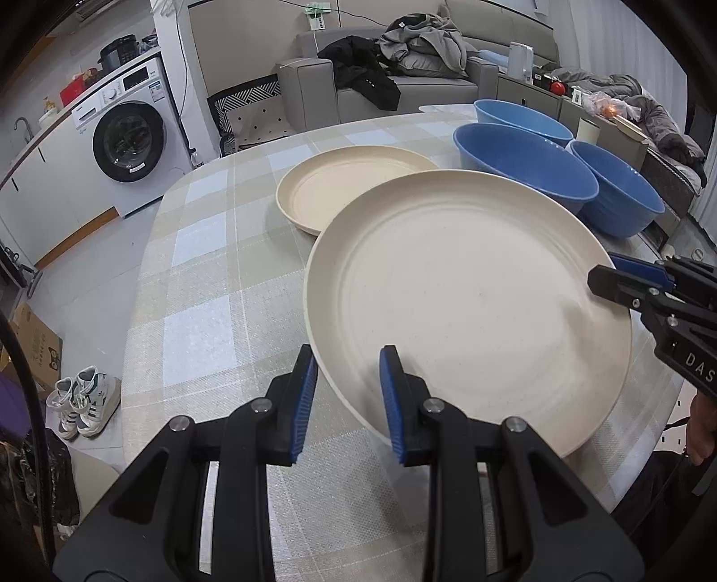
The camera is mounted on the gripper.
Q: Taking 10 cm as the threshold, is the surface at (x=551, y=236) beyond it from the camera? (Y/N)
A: Y
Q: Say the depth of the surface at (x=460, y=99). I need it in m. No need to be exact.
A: Approx. 1.75 m
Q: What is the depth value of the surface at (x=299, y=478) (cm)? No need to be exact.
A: Approx. 17 cm
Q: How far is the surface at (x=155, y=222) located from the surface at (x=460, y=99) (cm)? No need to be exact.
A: Approx. 233 cm
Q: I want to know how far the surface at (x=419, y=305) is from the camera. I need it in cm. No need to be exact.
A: Approx. 18 cm
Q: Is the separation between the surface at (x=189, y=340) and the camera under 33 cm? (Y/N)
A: Y
